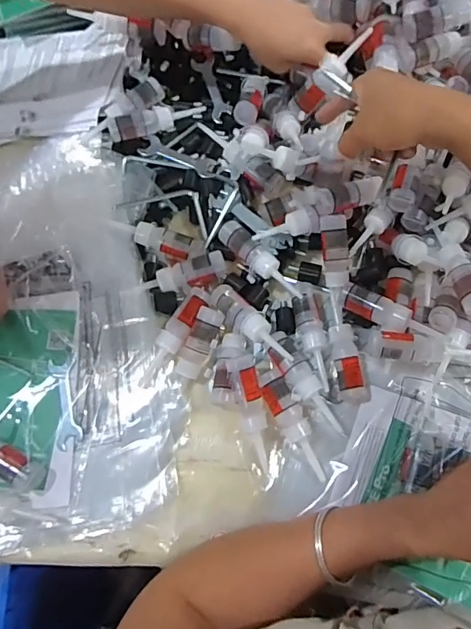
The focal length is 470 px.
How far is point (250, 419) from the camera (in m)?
0.428
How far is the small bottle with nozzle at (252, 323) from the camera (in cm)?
45.4
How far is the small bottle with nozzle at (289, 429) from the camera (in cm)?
44.2
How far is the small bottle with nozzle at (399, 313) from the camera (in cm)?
44.5
